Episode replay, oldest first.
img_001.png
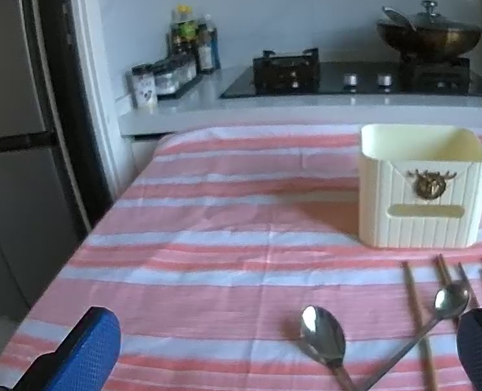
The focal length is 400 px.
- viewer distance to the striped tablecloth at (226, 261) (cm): 50.7
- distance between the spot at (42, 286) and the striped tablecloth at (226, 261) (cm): 106.6
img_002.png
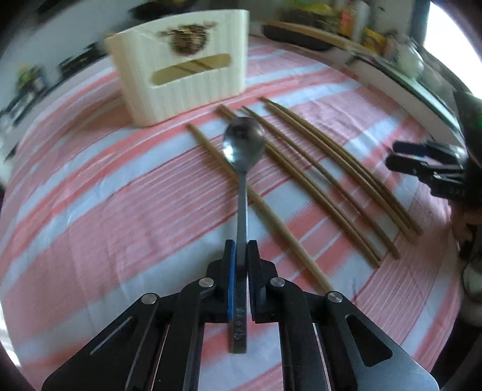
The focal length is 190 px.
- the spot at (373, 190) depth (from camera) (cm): 15.2
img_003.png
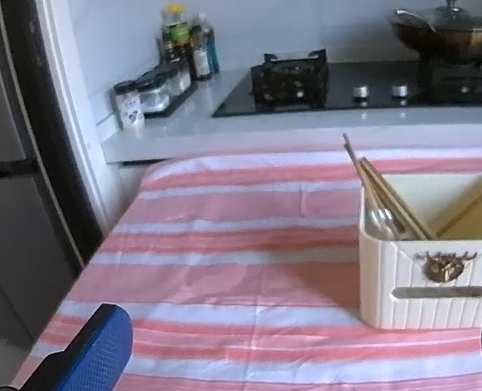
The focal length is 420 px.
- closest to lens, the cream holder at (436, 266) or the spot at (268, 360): cream holder at (436, 266)
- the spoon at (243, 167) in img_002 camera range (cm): 14.9
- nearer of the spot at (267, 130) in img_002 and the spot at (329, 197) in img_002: spot at (329, 197) in img_002
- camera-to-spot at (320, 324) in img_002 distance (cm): 6.0
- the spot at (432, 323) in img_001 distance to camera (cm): 35.9
